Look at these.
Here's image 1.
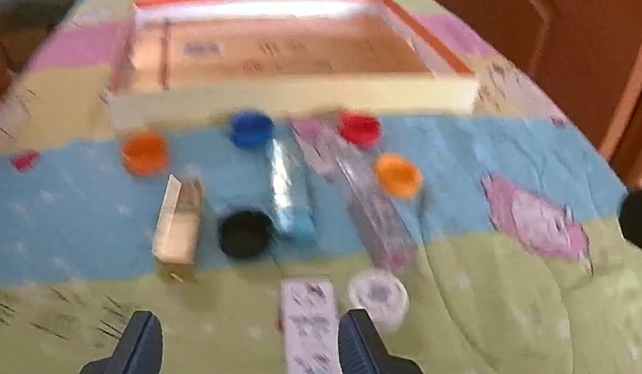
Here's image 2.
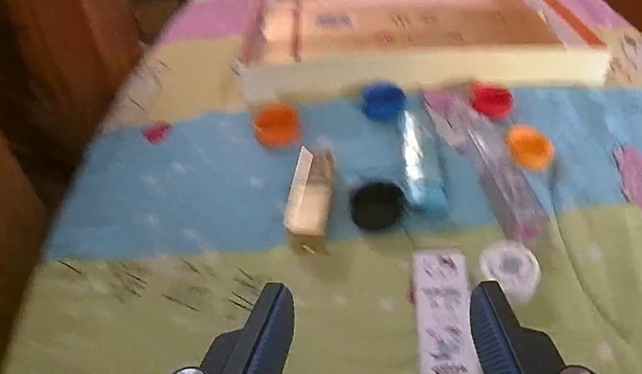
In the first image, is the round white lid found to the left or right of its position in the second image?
left
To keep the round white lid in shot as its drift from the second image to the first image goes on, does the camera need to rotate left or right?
left
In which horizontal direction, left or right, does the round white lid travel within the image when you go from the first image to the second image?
right
